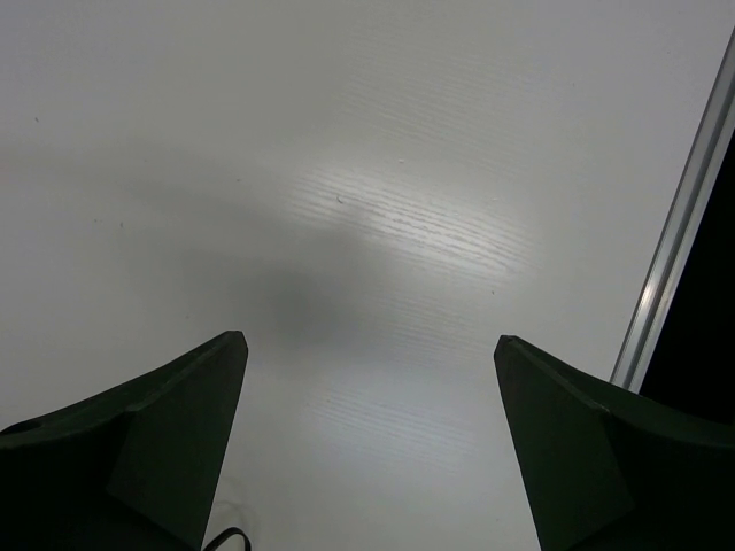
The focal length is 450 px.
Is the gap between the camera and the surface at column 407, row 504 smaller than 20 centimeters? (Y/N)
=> N
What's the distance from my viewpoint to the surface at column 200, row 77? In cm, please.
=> 31.5 centimeters
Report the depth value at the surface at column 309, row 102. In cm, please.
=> 32.1 centimeters
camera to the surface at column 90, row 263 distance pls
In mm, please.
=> 327 millimeters
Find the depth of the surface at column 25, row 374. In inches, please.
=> 13.2 inches
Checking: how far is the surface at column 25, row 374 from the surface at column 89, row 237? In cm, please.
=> 11.6 centimeters
